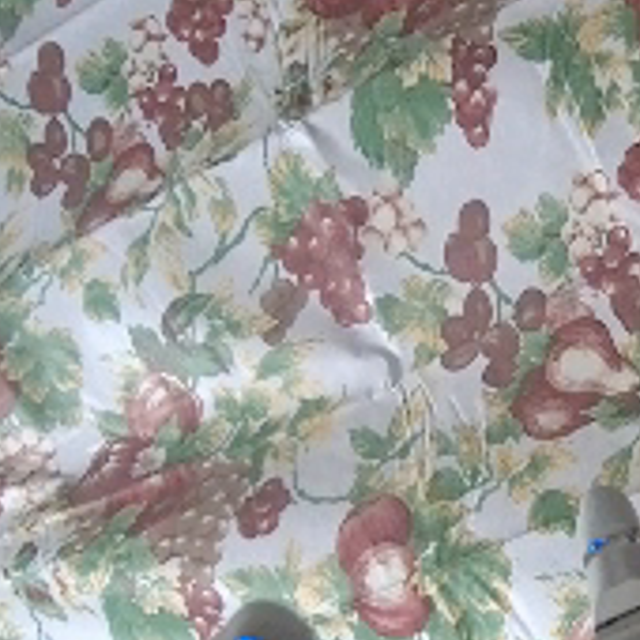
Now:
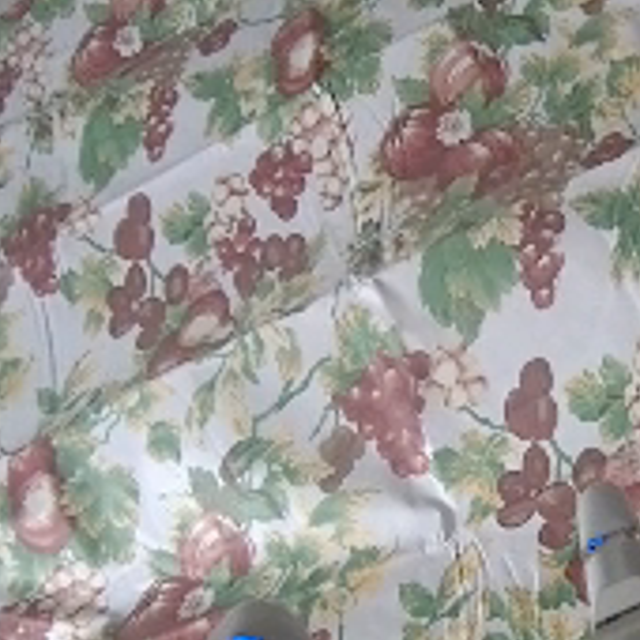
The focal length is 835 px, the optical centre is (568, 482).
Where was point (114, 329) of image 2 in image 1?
[38, 188]
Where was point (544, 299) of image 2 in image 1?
[478, 137]
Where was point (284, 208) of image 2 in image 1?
[205, 53]
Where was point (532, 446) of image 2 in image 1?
[473, 288]
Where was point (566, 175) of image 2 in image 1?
[496, 6]
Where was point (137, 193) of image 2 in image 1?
[47, 42]
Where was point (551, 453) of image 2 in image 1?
[492, 295]
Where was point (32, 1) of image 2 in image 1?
out of view
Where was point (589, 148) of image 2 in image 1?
out of view
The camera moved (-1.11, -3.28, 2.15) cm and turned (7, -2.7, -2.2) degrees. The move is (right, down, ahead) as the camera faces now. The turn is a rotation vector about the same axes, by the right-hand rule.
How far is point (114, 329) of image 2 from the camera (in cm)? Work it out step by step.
Match in image 1: (38, 188)
Lens distortion: small, but non-square pixels can throw off triangulation
Depth by eye ≈ 74.0 cm
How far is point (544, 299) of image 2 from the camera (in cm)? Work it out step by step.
Match in image 1: (478, 137)
Lens distortion: small, but non-square pixels can throw off triangulation
Depth by eye ≈ 61.3 cm
